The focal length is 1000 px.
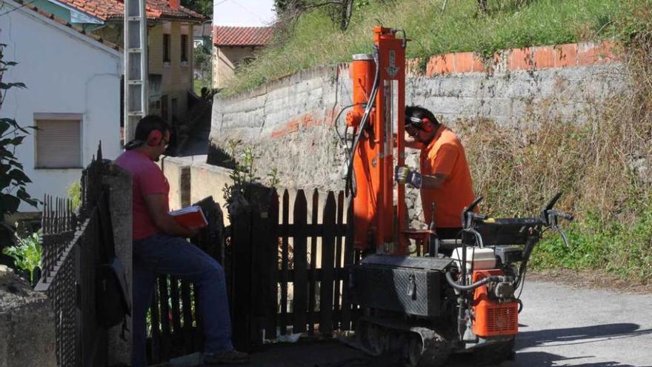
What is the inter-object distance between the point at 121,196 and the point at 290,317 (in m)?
1.88

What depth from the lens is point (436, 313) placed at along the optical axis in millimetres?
6527

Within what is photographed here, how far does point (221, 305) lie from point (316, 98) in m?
11.8

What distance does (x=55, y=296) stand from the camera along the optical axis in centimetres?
381

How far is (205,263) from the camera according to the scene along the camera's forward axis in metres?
7.10

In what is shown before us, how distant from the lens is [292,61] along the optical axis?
22.7 m

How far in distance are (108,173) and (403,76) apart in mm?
2267

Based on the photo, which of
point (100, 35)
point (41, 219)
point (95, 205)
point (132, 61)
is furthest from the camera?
point (100, 35)

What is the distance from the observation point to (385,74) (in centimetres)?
737

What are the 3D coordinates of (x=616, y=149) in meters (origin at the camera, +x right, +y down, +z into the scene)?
(3.09, -0.36, 10.66)

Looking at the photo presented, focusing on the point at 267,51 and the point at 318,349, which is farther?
the point at 267,51

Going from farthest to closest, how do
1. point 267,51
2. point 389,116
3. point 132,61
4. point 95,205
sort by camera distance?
point 267,51, point 132,61, point 389,116, point 95,205

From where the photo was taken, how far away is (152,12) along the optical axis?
44.2 m

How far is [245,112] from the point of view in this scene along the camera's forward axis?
992 inches

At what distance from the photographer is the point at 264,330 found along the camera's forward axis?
319 inches

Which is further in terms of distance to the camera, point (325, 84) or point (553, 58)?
point (325, 84)

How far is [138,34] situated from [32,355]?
13.9 m

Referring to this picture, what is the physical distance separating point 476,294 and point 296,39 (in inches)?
910

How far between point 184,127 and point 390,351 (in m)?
40.8

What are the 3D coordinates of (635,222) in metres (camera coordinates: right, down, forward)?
(3.15, 0.40, 10.20)

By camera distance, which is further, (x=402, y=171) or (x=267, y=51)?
(x=267, y=51)

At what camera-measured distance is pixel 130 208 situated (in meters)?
6.95

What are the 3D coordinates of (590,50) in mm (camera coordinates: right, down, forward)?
(2990, -1497, 11305)
